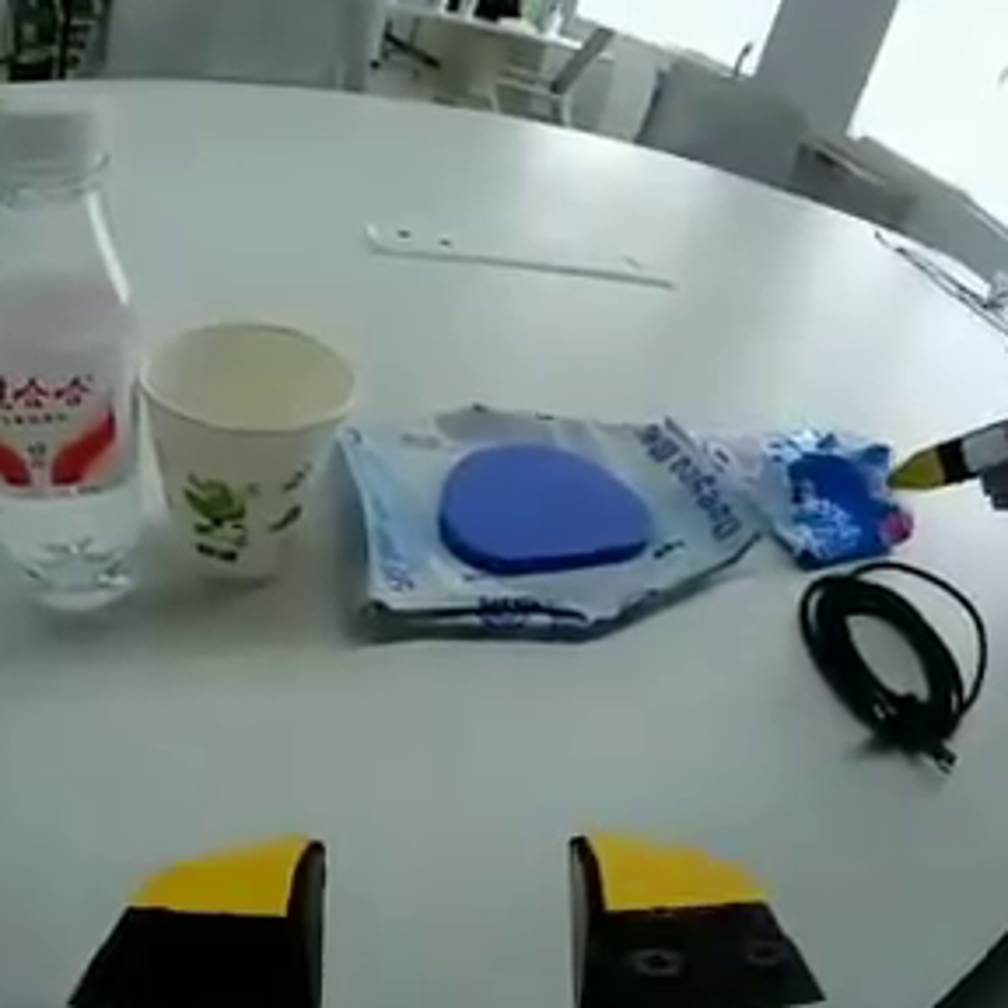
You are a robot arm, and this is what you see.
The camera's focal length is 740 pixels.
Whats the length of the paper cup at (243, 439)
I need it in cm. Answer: Maybe 9.6 centimetres.
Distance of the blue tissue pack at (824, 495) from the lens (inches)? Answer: Roughly 16.2 inches.
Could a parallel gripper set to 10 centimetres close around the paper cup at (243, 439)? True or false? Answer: true
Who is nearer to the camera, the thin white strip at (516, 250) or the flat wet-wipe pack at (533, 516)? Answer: The flat wet-wipe pack.
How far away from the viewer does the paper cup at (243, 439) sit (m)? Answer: 0.222 metres, roughly.
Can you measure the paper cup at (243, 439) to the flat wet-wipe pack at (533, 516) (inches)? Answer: Roughly 5.9 inches.
